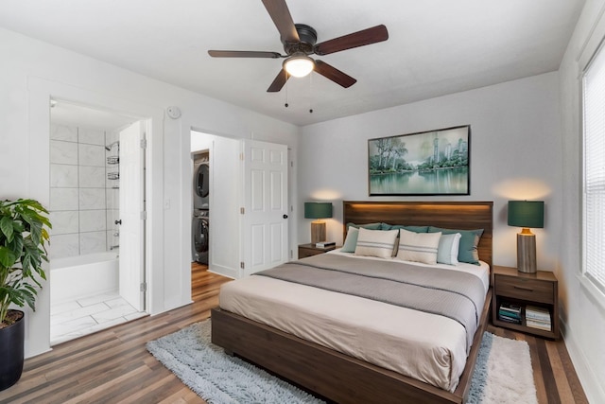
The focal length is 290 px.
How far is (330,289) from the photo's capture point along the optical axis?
2205mm

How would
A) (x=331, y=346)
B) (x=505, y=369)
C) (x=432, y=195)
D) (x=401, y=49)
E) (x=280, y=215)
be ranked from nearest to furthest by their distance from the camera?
(x=331, y=346) < (x=505, y=369) < (x=401, y=49) < (x=432, y=195) < (x=280, y=215)

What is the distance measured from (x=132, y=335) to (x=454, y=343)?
271cm

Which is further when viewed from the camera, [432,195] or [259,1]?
[432,195]

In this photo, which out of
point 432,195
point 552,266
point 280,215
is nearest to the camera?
point 552,266

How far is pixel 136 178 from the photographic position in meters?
3.24

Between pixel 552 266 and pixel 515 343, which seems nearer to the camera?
pixel 515 343

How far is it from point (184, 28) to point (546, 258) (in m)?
4.03

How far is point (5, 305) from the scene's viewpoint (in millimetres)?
1999

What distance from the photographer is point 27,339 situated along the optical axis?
2.30 metres

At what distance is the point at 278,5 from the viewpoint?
1.48 m

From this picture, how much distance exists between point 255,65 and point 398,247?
97.0 inches

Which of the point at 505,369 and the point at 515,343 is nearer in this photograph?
the point at 505,369

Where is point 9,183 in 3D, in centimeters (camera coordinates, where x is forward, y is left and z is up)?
(223, 226, 15)

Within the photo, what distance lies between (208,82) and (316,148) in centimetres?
217

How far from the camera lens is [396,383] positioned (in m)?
1.47

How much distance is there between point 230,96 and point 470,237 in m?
3.26

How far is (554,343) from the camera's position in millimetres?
2521

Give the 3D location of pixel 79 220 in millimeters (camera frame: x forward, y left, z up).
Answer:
(4613, 3564, -303)

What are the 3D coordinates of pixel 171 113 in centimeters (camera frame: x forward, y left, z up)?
(322, 147, 99)

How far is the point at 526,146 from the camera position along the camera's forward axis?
10.2 ft

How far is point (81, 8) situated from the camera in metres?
1.99

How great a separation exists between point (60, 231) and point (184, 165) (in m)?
2.67
